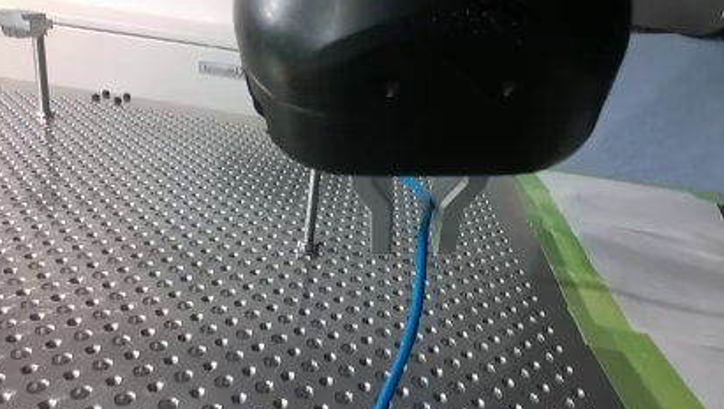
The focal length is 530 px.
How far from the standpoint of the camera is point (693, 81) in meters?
1.024

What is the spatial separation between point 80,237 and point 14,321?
0.102 metres

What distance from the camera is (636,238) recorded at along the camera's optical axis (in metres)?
0.554

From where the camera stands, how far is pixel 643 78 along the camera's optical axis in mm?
1050

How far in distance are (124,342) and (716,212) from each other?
74.0 cm

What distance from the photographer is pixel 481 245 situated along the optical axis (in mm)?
462

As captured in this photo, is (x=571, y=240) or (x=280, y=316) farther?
(x=571, y=240)

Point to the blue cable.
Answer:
(418, 286)

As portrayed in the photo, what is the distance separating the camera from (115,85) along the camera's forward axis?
1.225 metres

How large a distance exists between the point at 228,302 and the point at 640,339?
273mm

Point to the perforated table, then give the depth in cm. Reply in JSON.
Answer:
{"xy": [169, 304], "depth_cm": 31.9}

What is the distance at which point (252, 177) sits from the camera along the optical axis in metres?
0.541

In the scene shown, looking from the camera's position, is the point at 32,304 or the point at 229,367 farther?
the point at 32,304

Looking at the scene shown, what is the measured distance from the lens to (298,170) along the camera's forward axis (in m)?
0.585

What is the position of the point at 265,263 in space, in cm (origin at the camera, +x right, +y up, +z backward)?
(-6.9, -4.2, -37.9)

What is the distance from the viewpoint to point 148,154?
56.1 centimetres

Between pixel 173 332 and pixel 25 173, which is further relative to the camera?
pixel 25 173

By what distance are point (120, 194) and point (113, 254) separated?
107 millimetres

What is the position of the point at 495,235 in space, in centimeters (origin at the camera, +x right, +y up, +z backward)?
(12.3, -2.8, -49.0)

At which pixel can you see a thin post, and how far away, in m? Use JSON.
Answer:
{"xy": [312, 210], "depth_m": 0.400}
